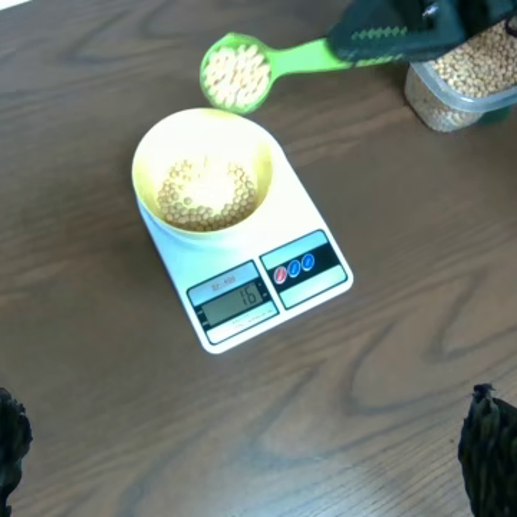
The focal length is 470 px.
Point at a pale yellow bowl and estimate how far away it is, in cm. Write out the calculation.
Location: (203, 134)
Edge pixels: (132, 166), (272, 182)
Apparent size = √((272 - 132)² + (182 - 166)²) = 141 px
Actual size ≈ 11.9 cm
Distance = focal length · actual size / apparent size = 470 · 11.9 / 141 = 39.7 cm
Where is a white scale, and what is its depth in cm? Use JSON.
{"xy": [250, 280], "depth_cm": 42.1}
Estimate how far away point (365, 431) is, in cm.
39.8
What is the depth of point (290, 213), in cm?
44.4
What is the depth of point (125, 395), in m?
0.399
